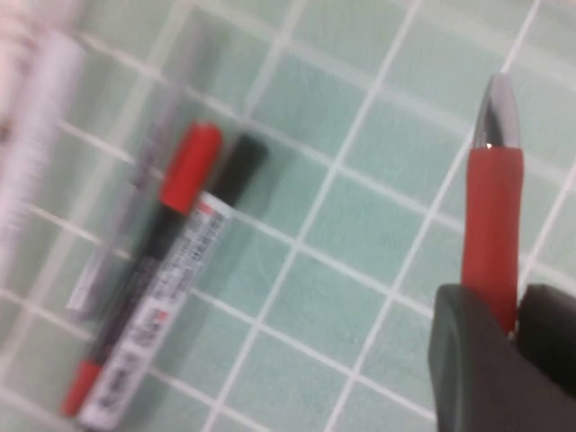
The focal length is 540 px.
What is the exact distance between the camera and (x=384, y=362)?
26.1 cm

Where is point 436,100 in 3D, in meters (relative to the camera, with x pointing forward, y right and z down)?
(0.272, 0.078, -0.061)

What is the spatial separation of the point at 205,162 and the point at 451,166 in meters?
0.121

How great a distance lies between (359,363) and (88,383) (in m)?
0.129

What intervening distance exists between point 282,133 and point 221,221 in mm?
54

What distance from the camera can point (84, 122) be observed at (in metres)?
0.276

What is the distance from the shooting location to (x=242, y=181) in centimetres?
27.1

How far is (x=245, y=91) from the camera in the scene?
0.909 ft

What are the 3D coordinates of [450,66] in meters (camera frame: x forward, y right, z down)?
(0.274, 0.085, -0.078)

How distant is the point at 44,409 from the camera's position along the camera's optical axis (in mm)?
265

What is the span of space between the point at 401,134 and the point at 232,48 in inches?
3.80

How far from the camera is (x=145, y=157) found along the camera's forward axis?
276 mm

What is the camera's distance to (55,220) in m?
0.273

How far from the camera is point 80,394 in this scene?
0.851 feet

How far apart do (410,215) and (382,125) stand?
0.047 metres

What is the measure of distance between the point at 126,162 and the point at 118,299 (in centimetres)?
6.9

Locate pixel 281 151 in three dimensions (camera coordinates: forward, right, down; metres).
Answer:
(0.274, 0.000, -0.036)

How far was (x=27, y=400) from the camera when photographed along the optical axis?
0.871 ft
